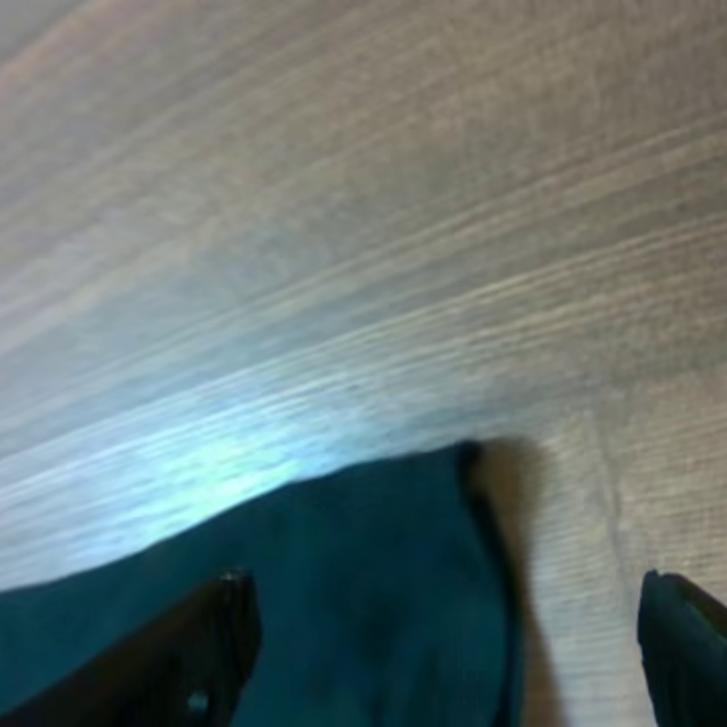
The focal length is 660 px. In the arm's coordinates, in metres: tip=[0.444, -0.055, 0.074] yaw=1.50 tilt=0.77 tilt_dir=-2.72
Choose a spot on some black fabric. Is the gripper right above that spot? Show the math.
Black fabric: at (366, 546)
Spot straight below the gripper: (585, 565)
Gap right in the picture ~ -0.067 m
Gap up in the picture ~ 0.003 m
Picture right, in the arm's axes = (cos(yaw), sin(yaw)) = (cos(1.50), sin(1.50)) = (0.071, 0.997)
Picture up, in the arm's axes = (-sin(yaw), cos(yaw)) = (-0.997, 0.071)
Move = gap right * picture right + gap up * picture up = -0.067 * (0.071, 0.997) + 0.003 * (-0.997, 0.071) = (-0.008, -0.067) m
New position = tip + move = (0.444, -0.055) + (-0.008, -0.067) = (0.436, -0.122) m
Length of the move = sqrt((-0.008)**2 + (-0.067)**2) = 0.067 m
Lined up (within 0.02 m)? 0.067 >= 0.02, so no
